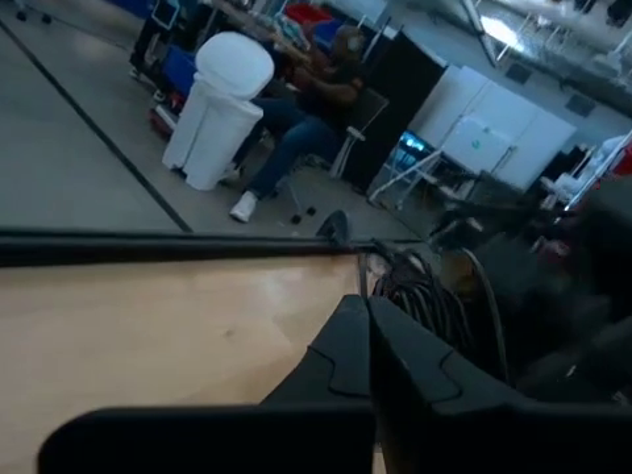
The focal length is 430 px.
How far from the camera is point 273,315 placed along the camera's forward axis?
1.330 feet

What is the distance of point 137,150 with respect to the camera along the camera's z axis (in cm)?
268.3

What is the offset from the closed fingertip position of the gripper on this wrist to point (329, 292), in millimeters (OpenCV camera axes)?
(3, 47, 404)

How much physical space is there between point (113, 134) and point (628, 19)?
470.1 cm

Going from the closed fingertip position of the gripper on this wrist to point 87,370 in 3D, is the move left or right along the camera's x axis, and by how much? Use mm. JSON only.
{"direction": "left", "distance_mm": 145}

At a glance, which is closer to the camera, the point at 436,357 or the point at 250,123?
the point at 436,357

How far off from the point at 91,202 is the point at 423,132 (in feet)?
11.82

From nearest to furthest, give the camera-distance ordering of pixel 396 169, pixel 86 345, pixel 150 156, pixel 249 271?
1. pixel 86 345
2. pixel 249 271
3. pixel 150 156
4. pixel 396 169

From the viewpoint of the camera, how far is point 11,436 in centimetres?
19.7

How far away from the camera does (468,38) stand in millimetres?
4842

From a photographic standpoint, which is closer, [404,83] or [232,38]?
[232,38]

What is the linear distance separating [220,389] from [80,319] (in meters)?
0.10

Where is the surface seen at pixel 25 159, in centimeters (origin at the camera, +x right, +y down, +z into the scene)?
(-128.3, -34.0, 191.1)

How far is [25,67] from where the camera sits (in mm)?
2810

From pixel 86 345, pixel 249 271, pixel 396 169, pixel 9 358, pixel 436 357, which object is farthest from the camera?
pixel 396 169

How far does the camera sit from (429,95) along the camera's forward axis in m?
4.44

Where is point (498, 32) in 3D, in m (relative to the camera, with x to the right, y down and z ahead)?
(2.022, -2.269, 4.644)

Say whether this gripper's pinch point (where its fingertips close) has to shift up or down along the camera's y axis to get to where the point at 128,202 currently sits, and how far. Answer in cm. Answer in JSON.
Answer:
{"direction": "up", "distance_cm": 19.0}

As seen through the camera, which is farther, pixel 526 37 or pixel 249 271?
pixel 526 37

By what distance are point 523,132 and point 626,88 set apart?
1.17 m

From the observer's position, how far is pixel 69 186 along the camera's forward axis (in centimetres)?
191.9

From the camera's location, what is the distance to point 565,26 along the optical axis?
428.8 cm

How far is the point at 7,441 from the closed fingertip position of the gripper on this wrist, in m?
0.19

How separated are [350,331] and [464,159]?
4659 millimetres

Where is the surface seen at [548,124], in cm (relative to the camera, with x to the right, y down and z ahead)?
(223.0, -108.0, 400.2)

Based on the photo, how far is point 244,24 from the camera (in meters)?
3.40

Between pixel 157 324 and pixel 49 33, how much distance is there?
438.1cm
